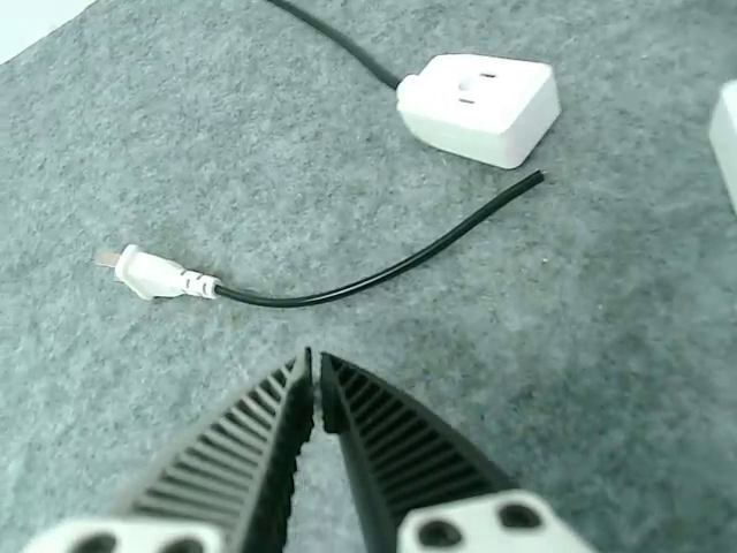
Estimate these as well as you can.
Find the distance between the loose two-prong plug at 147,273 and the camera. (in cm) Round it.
Estimated at 21 centimeters.
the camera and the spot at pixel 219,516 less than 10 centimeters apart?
Yes.
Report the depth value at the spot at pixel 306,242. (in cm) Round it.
That's 20 centimeters.
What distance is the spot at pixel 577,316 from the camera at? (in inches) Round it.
Maybe 6 inches.
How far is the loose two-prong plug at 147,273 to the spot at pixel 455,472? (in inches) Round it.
6 inches or so.
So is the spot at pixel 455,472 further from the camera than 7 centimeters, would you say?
Yes.
